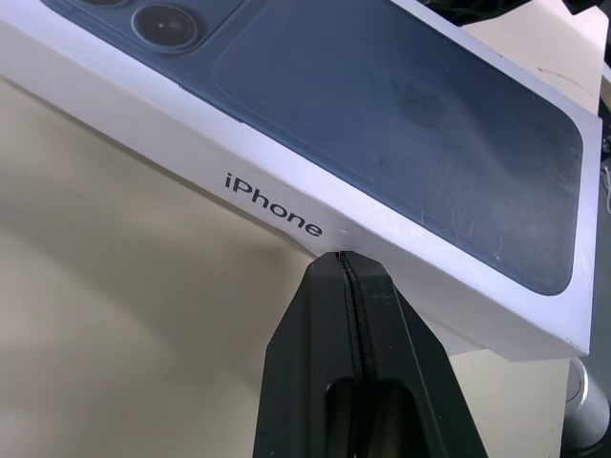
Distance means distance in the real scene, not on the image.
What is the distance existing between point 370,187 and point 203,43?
0.183ft

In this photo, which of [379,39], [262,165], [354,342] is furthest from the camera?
[379,39]

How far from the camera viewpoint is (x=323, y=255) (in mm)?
93

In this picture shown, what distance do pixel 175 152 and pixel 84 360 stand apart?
0.184 ft

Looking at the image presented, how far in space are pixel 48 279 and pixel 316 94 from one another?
3.30 inches

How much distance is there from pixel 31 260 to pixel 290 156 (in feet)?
0.23

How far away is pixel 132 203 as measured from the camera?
4.36 inches

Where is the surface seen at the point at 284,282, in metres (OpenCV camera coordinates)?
(-0.006, 0.016, 0.118)

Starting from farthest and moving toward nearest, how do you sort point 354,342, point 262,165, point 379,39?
point 379,39 > point 262,165 > point 354,342

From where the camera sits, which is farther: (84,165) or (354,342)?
(84,165)

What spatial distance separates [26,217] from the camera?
3.88 inches

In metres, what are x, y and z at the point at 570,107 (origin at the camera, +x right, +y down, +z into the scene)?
(0.092, -0.043, 0.129)

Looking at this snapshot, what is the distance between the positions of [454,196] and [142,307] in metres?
0.09

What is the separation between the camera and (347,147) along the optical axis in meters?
0.09

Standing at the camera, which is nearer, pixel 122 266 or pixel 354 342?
pixel 354 342

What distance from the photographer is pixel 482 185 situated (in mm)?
102

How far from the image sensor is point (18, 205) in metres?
0.10

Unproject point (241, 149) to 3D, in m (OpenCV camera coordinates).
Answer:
(-0.015, -0.019, 0.086)

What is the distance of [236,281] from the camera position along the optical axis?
4.44 inches

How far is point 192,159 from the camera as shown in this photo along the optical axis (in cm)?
9.3

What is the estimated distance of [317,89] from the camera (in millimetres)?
99

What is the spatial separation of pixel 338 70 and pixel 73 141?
0.08m
